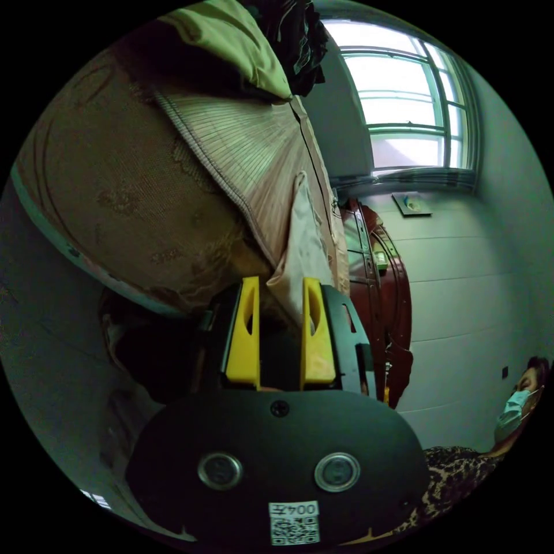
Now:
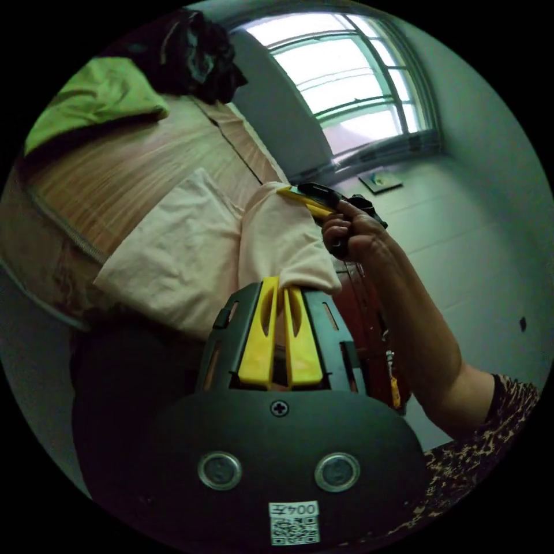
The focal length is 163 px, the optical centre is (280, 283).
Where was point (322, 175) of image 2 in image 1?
[359, 185]
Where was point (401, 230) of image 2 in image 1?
[421, 257]
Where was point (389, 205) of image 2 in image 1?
[414, 231]
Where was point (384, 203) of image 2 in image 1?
[410, 227]
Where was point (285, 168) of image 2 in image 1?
[328, 169]
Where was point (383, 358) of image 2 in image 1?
[382, 367]
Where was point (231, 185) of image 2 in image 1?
[312, 195]
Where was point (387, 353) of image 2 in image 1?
[386, 364]
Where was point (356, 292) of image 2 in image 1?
[371, 305]
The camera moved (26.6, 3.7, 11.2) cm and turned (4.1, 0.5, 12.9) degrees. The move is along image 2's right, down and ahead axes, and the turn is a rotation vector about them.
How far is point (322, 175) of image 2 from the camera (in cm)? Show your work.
Same point in image 1: (359, 185)
Lens distortion: too large to triangulate
Depth ≈ 267.0 cm
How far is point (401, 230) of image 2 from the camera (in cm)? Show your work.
Same point in image 1: (421, 257)
Lens distortion: too large to triangulate
Depth ≈ 182.0 cm
